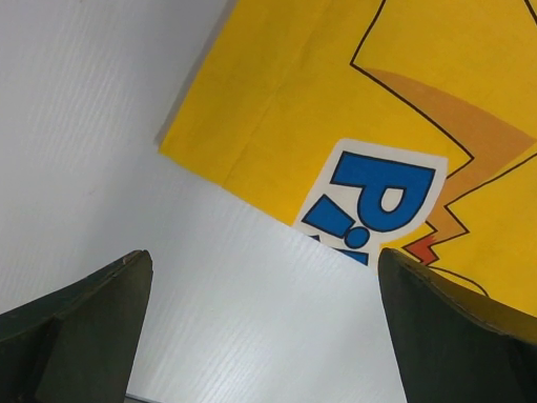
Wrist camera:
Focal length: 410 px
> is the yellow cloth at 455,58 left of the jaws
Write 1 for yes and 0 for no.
0
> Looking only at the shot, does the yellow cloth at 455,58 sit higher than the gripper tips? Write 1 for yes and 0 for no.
1.
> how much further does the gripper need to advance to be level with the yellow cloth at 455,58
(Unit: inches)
Around 5.3 in forward.
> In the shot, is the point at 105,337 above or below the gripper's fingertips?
The point at 105,337 appears below the gripper's fingertips in the shot.
